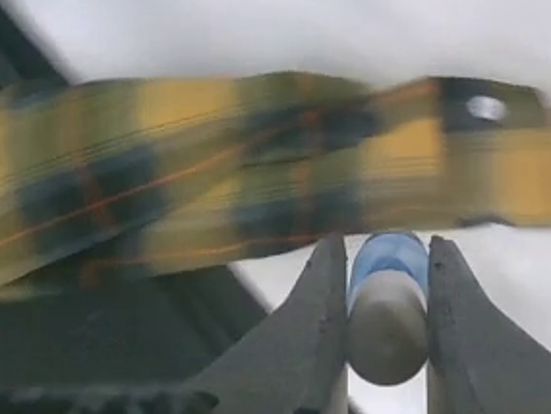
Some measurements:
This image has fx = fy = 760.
<question>How far from the camera would you say point (370, 198) is (centimetres)? Digits only.</question>
<answer>37.1</answer>
<question>How far from the camera would you say point (215, 57) is (centimetres)? Digits only.</question>
<answer>46.3</answer>
<question>How far from the camera would you say point (345, 215) is (centimetres)? Digits only.</question>
<answer>37.9</answer>
<question>How far from the camera would you say point (213, 149) is (centimetres)? Digits only.</question>
<answer>41.0</answer>
<question>How far from the camera would you say point (35, 296) is (centimetres)? Digits only.</question>
<answer>47.5</answer>
<question>How far from the camera would you say point (325, 41) is (centimetres)? Digits only.</question>
<answer>43.8</answer>
<question>Using depth, how far is point (339, 26) from point (35, 296) (centimetres)? Digits only.</question>
<answer>23.9</answer>
<question>What distance is point (339, 26) from the camera at (centimetres)? Digits only.</question>
<answer>43.6</answer>
